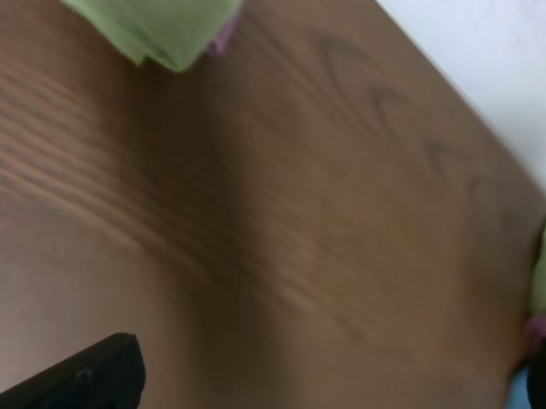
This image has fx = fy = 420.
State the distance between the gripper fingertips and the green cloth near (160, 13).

0.276 metres

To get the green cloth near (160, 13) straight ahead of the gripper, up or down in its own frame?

up

